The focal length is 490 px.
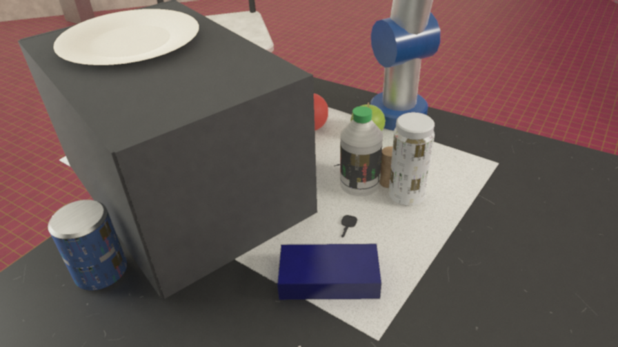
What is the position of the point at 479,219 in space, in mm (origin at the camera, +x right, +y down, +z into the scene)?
(267, 72, 776)

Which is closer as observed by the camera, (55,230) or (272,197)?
(55,230)

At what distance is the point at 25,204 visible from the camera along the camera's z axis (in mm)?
1901

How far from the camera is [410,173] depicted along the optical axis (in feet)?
2.486

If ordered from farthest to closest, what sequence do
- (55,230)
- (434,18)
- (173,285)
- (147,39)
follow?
(434,18)
(147,39)
(173,285)
(55,230)

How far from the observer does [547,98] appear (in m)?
2.404

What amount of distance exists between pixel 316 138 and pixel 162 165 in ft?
1.465

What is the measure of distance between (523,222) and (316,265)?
34.2 cm

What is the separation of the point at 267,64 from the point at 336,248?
0.273 m

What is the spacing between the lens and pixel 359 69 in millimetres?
2711

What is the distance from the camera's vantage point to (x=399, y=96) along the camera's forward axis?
0.954m

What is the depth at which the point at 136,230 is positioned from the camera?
604 mm

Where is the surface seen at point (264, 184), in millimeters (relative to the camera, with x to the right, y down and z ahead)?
(-62, 15, 689)

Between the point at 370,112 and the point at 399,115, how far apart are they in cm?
21.5

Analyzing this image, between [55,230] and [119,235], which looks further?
[119,235]

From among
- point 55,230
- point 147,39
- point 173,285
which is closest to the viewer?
point 55,230

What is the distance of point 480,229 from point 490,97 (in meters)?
1.843

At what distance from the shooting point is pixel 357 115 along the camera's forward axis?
0.756 meters

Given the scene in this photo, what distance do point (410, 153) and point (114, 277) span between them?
459mm

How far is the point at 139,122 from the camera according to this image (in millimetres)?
570

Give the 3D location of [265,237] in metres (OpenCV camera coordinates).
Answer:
(-0.065, 0.096, 0.747)

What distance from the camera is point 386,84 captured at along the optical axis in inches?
37.77
